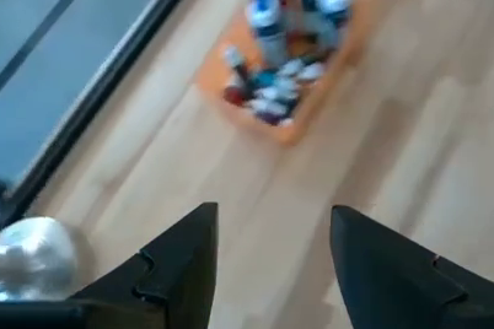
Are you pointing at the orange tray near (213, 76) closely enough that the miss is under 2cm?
No.
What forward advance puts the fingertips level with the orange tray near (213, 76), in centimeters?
37.0cm.
